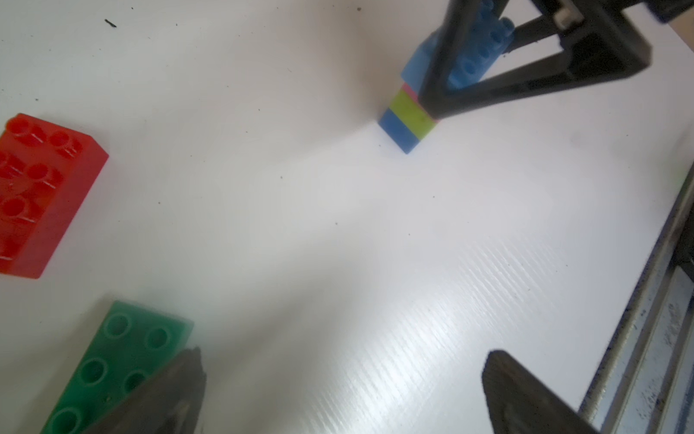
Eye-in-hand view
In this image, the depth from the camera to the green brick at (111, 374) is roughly 11 centimetres.
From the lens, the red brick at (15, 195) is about 12 centimetres away.
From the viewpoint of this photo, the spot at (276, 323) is 16 centimetres away.
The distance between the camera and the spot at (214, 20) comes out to 19 centimetres.
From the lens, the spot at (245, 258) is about 16 centimetres away.
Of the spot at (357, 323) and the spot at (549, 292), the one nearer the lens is the spot at (357, 323).
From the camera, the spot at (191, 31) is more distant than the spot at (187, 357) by 10 centimetres.
